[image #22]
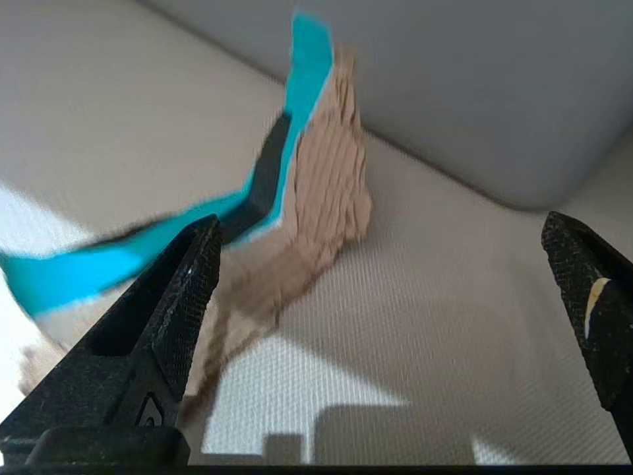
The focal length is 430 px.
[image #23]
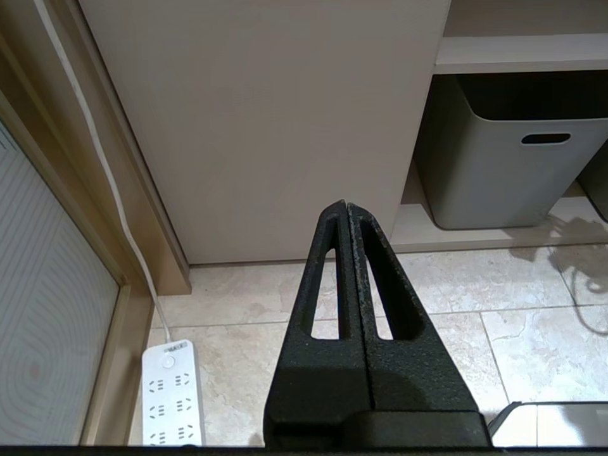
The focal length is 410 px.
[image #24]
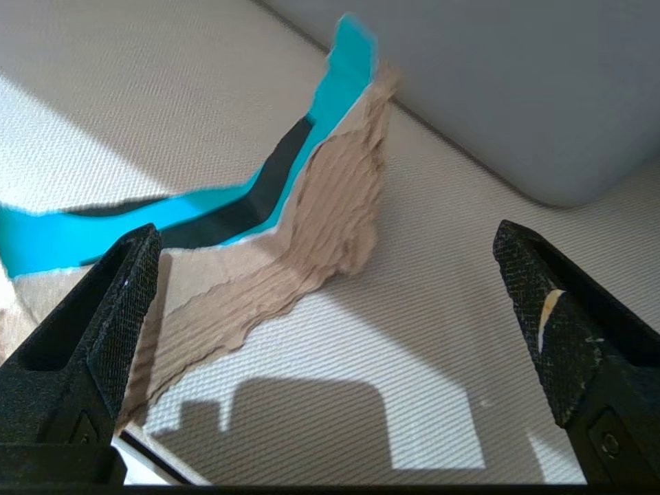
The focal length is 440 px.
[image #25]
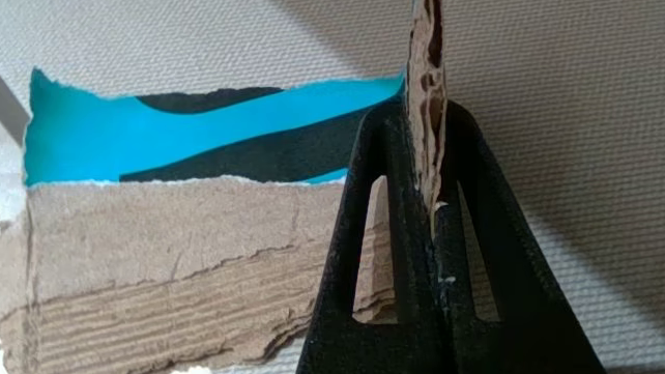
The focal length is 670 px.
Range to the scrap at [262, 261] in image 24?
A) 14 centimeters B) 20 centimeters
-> A) 14 centimeters
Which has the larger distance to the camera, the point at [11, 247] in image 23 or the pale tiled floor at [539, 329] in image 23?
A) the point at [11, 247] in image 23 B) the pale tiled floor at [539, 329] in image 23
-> B) the pale tiled floor at [539, 329] in image 23
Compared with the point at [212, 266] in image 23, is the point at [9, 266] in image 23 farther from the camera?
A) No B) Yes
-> A) No
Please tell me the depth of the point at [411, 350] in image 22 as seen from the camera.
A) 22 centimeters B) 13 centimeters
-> B) 13 centimeters
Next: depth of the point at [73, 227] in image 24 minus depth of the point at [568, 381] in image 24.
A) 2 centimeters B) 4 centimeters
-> B) 4 centimeters
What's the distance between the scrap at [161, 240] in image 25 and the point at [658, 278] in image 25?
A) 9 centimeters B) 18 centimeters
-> A) 9 centimeters
